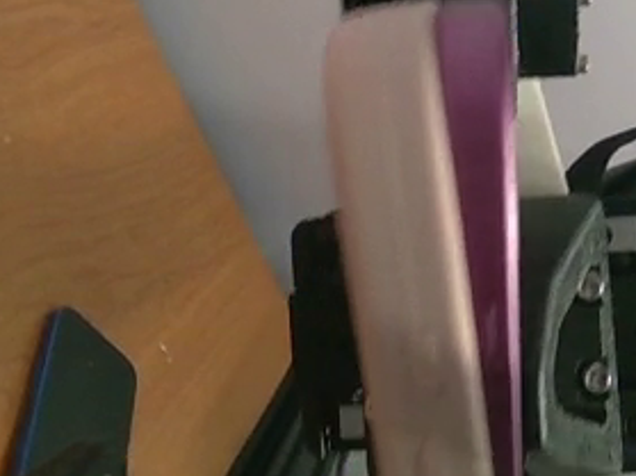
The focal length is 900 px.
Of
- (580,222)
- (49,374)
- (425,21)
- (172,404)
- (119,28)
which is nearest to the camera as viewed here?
(425,21)

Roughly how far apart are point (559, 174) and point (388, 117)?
0.519 ft

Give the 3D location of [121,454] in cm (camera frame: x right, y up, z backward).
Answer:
(-10.4, -11.5, -50.0)

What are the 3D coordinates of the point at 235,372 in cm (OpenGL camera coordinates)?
(-5.9, -9.7, -67.1)

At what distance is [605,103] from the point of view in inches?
29.19

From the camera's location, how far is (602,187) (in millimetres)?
296

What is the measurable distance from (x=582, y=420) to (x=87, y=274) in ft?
1.350

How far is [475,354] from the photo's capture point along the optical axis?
9.0 cm

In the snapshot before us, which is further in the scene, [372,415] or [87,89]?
[87,89]

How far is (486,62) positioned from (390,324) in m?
0.028

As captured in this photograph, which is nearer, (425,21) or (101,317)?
(425,21)

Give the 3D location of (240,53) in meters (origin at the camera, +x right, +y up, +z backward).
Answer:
(-0.068, 0.166, -0.797)

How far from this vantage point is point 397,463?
9.5 centimetres

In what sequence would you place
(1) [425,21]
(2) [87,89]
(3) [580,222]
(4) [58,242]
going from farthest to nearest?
(2) [87,89], (4) [58,242], (3) [580,222], (1) [425,21]

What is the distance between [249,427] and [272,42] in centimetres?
33.6

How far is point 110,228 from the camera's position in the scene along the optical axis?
1.940 ft

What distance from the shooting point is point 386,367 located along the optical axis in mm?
92

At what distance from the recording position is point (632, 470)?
0.690 feet

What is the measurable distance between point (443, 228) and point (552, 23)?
147mm

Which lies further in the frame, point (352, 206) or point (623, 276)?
point (623, 276)

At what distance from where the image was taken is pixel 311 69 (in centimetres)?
78.9

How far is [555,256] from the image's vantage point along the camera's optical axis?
0.180 metres

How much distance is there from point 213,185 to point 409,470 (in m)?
0.679
